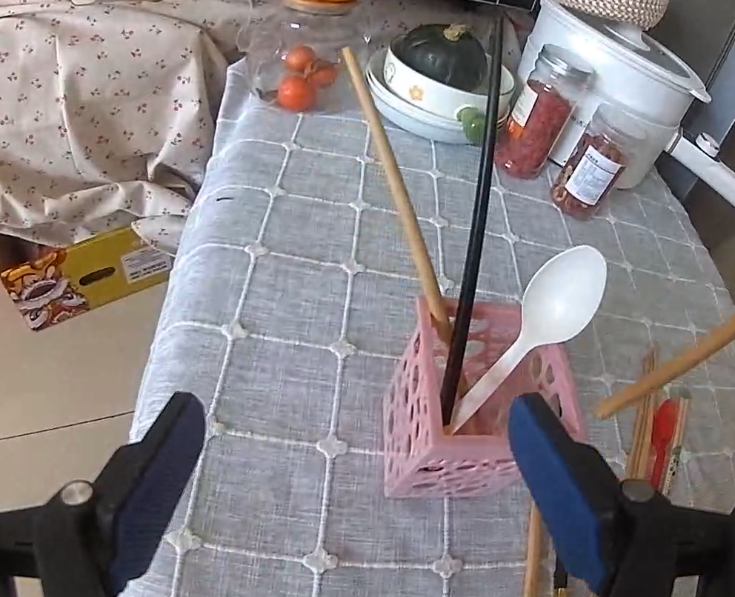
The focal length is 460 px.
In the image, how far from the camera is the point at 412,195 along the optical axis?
1.346 ft

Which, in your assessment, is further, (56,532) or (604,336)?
(604,336)

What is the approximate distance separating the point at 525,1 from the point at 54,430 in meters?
0.916

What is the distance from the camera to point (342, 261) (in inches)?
13.55

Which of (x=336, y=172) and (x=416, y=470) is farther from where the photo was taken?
(x=336, y=172)

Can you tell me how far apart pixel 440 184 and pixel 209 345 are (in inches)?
10.58

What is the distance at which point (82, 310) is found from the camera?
0.588 metres

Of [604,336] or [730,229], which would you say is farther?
[730,229]

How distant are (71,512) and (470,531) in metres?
0.232

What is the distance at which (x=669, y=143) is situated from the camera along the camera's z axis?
455 mm

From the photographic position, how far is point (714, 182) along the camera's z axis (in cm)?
44.0

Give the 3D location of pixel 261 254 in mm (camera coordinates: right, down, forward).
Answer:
(-79, -32, 330)

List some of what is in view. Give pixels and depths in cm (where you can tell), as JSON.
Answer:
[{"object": "dark squash", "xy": [442, 74], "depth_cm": 42.9}, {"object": "white plastic spoon", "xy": [546, 311], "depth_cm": 20.4}, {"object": "wooden chopstick", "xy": [398, 192]}, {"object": "black chopstick", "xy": [476, 229]}, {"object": "pink perforated utensil holder", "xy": [479, 424]}]

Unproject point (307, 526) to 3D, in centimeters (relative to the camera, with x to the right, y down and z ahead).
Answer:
(-3.2, 12.5, 22.6)

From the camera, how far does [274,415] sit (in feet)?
0.862

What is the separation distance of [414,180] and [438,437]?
30.5cm

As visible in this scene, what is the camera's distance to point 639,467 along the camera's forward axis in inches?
10.92

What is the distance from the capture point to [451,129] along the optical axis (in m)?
0.437
